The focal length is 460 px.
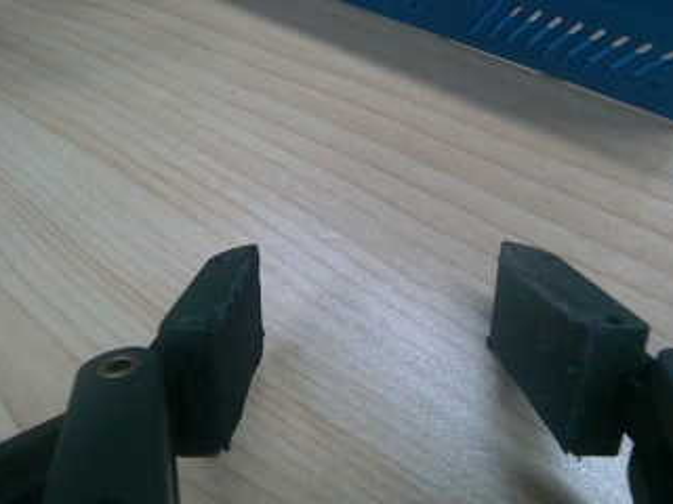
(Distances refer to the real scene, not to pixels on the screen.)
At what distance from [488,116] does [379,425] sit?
100 millimetres

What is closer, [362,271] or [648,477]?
[648,477]

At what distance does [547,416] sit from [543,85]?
115 millimetres

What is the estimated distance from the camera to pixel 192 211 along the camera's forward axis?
0.14 metres

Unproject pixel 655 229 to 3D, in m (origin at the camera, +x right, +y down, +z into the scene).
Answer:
(0.082, -0.006, 0.116)

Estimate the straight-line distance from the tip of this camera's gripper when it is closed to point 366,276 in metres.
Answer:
0.009

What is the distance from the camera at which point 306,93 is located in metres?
0.16

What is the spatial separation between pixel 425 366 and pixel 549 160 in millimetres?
72

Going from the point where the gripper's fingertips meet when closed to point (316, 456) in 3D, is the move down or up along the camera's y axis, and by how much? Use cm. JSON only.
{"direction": "down", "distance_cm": 3.8}

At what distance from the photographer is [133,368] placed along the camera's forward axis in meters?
0.06

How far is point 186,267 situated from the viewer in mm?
130

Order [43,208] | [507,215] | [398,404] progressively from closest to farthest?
1. [398,404]
2. [507,215]
3. [43,208]

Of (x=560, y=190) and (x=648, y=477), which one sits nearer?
(x=648, y=477)

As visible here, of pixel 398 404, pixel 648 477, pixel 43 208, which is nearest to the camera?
pixel 648 477

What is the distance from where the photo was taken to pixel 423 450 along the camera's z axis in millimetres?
97

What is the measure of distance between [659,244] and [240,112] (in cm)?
13.4

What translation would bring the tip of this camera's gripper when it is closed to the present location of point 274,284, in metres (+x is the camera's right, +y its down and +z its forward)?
(-0.026, 0.002, 0.011)

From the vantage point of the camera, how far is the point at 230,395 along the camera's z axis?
0.07m

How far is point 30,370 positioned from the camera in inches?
4.72

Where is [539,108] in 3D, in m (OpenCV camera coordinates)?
(0.064, -0.046, 0.144)

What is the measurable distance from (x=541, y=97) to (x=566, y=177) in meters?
0.03

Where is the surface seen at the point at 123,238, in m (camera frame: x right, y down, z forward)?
(-0.065, -0.004, 0.139)

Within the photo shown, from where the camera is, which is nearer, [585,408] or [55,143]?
[585,408]

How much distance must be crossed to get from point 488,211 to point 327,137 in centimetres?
5.7

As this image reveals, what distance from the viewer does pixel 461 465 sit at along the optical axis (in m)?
0.10

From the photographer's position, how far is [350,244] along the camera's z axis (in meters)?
0.13

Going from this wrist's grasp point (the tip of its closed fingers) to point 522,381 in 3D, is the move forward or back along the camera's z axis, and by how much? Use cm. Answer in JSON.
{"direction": "back", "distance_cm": 2.4}
